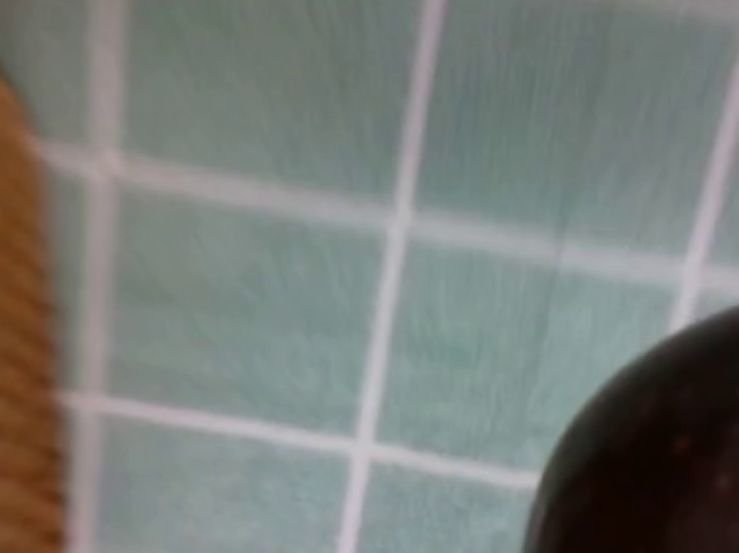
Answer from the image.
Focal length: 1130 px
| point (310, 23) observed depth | 0.187 m. |
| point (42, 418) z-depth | 0.199 m. |
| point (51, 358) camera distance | 0.203 m. |
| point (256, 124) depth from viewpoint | 0.193 m. |
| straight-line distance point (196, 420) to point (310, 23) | 0.074 m. |
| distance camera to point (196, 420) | 0.209 m. |
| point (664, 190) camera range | 0.192 m. |
